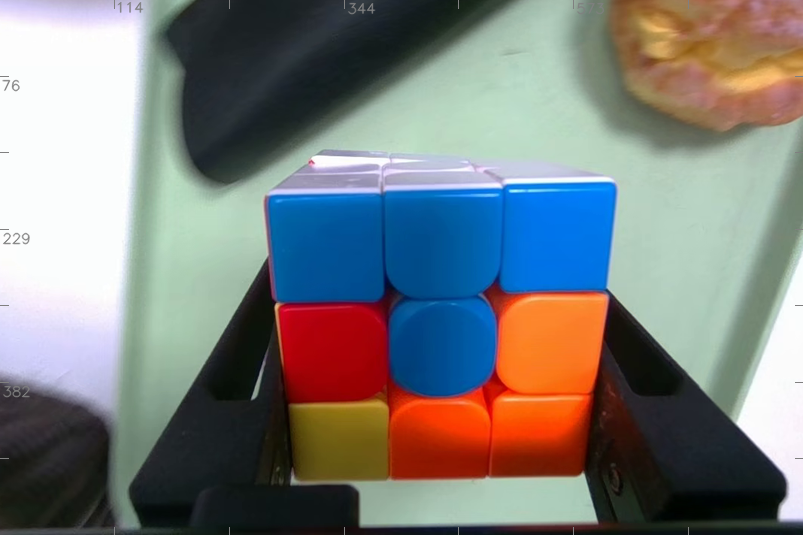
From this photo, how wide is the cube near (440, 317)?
0.019 m.
